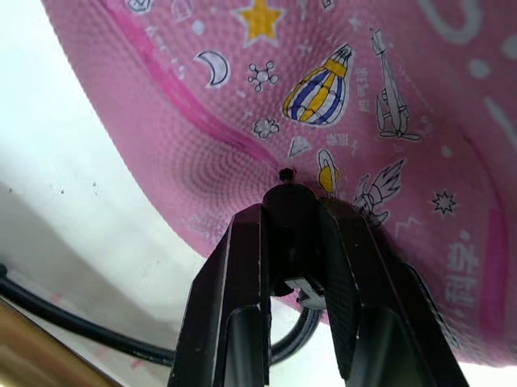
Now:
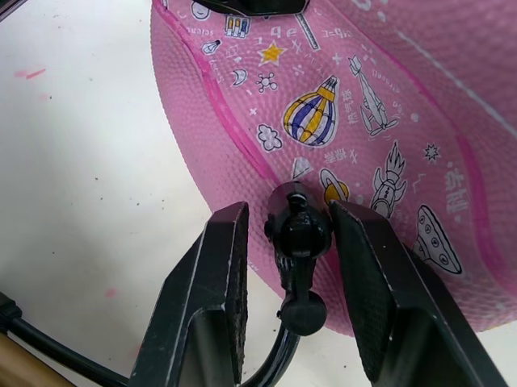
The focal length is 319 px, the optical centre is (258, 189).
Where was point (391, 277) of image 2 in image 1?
on the gripper
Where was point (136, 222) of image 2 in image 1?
[82, 219]
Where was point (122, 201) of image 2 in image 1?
[56, 194]
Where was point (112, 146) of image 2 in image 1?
[21, 117]
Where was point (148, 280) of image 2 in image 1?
[113, 285]
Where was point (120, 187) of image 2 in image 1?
[49, 176]
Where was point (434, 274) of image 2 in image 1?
on the gripper
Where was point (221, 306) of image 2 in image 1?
on the gripper
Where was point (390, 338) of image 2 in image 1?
on the gripper
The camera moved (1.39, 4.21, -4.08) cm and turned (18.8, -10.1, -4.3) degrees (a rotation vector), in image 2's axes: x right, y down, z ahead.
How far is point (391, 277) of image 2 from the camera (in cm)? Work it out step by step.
Match in image 1: it moves with the camera, so can't triangulate
Estimated depth ~ 6.3 cm
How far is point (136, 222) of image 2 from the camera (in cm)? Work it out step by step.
Match in image 1: (82, 219)
Lens distortion: small
With the camera's turn undone = (82, 219) rotated by (-18.8, 10.1, 4.3) degrees = (134, 313)
Shift in y = 313 - 222 = 91 px
Pixels from centre = 313 - 189 = 124 px
Depth = (focal length * move down - pixels from centre * move ahead) / shift = (319 * 4.21 - 124 * (-4.08)) / 91 = (1342.99 - (-505.92)) / 91 = 1848.91 / 91 = 20.3 cm
